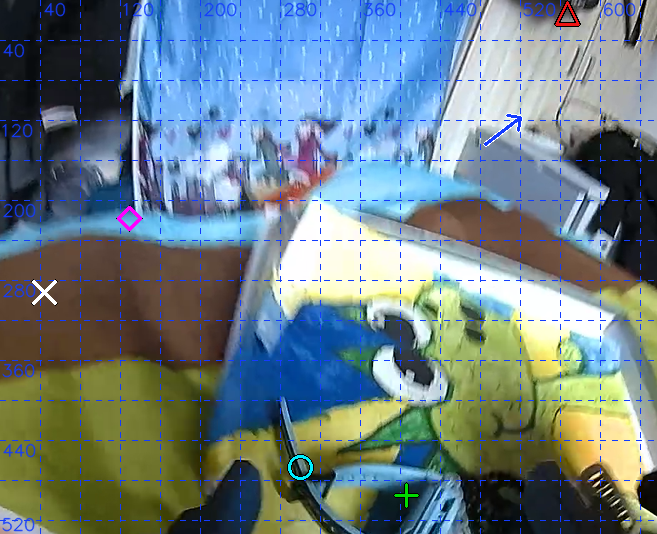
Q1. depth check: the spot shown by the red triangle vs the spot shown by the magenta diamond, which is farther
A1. the spot shown by the red triangle

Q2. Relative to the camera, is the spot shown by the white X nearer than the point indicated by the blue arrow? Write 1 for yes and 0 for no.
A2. 1

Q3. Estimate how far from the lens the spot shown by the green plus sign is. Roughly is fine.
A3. approximately 0.20m

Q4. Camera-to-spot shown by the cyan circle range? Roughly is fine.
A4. approximately 0.19m

